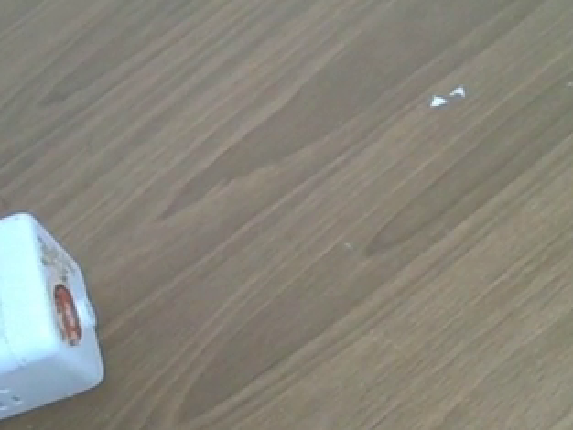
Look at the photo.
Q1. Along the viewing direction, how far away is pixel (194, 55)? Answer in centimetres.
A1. about 34.6 cm

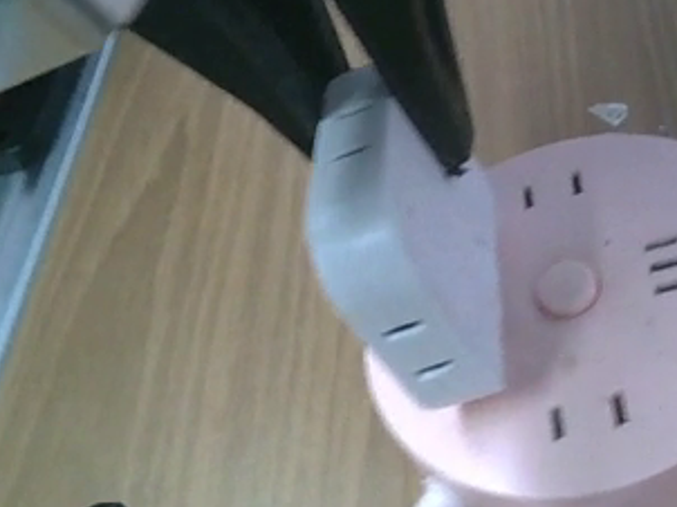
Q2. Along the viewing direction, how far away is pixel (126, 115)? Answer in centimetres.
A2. about 35.3 cm

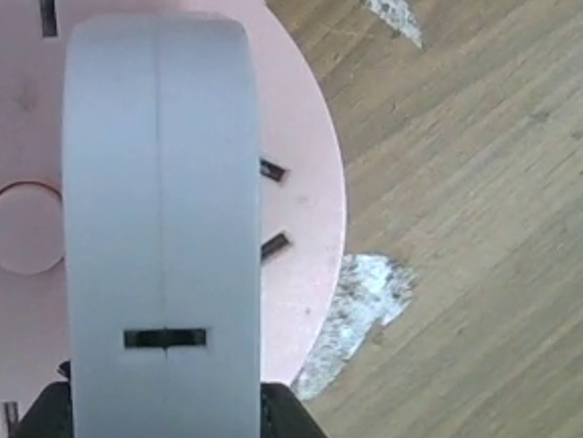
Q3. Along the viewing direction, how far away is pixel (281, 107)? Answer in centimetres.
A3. about 12.1 cm

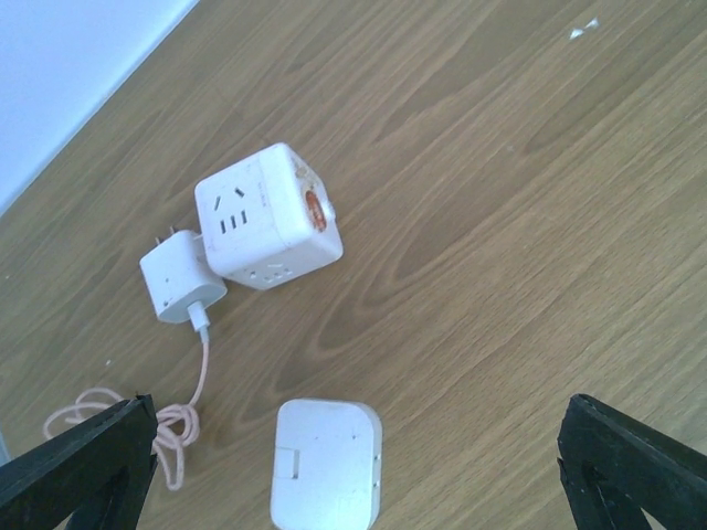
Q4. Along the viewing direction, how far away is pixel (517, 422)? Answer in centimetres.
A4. about 20.7 cm

